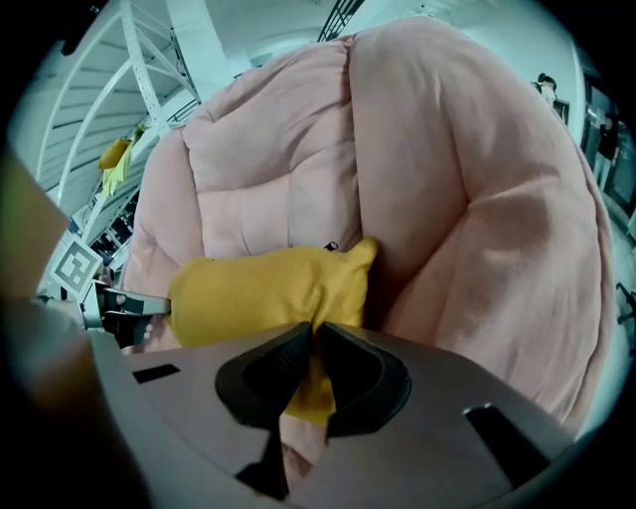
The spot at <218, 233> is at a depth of 0.267 metres.
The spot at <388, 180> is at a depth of 0.122 metres.
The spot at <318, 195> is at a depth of 0.188 metres.
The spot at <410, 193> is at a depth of 0.103 metres.
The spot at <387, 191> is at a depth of 0.125 metres.
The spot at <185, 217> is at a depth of 0.260 metres.
